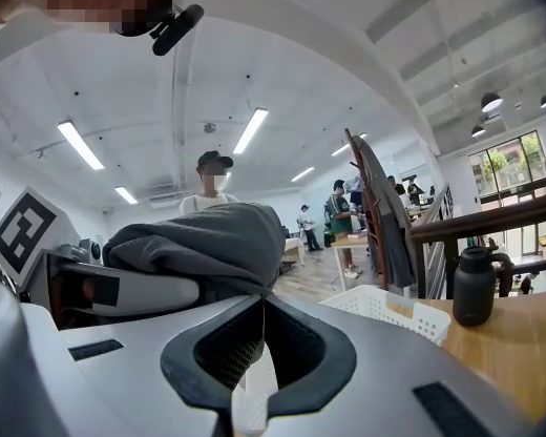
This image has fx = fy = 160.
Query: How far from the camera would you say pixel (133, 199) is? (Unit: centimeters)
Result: Maybe 304.6 cm.
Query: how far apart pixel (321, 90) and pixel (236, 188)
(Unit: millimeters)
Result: Around 3800 mm, point to point.
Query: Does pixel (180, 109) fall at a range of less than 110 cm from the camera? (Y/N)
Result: N
